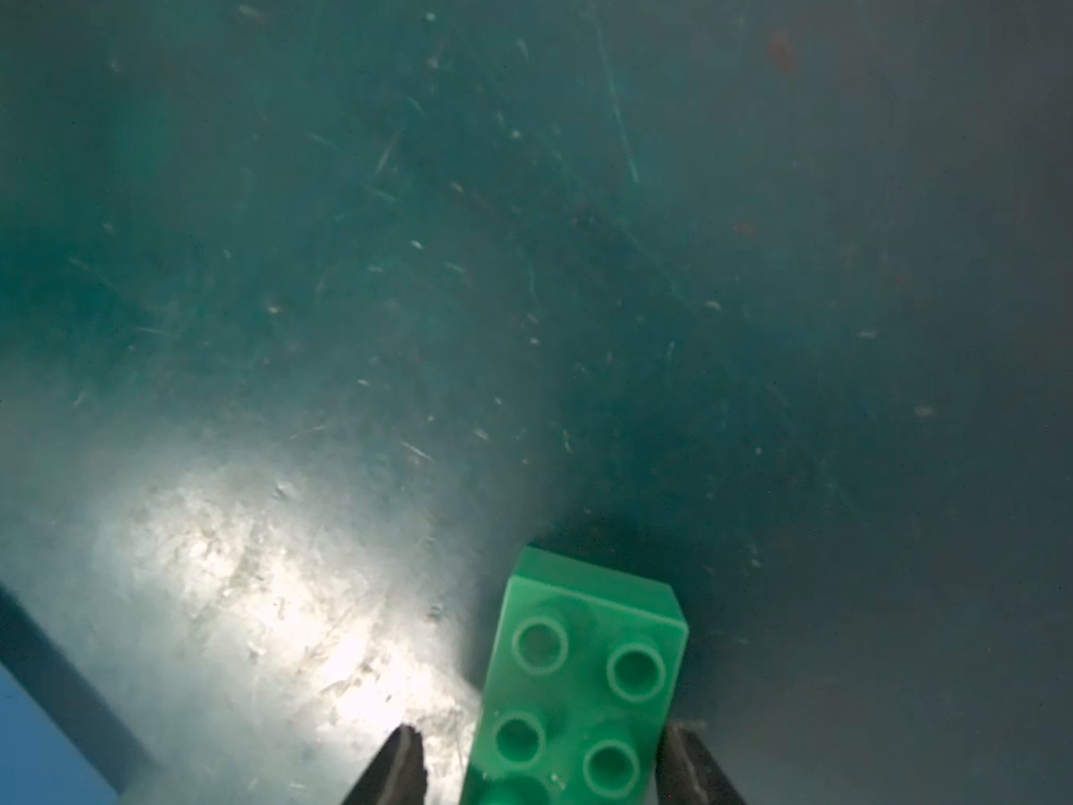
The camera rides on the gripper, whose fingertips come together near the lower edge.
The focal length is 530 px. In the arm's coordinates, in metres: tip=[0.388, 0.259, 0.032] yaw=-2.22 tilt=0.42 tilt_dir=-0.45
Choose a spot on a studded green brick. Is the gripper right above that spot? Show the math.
Studded green brick: at (593, 650)
Going straight down, the gripper lands at: (522, 762)
Offset right in the picture ≈ 0.011 m
Offset up in the picture ≈ 0.021 m
Picture right, in the arm's axes = (cos(yaw), sin(yaw)) = (cos(-2.22), sin(-2.22)) = (-0.605, -0.797)
Picture up, in the arm's axes = (-sin(yaw), cos(yaw)) = (0.797, -0.605)
Move = offset right × picture right + offset up × picture up = 0.011 × (-0.605, -0.797) + 0.021 × (0.797, -0.605) = (0.010, -0.021) m
Target = tip + move = (0.388, 0.259) + (0.010, -0.021) = (0.398, 0.238) m
Distance to move = √(0.010² + (-0.021)²) = 0.023 m
Lined up (within 0.02 m)? 0.023 ≥ 0.02, so no
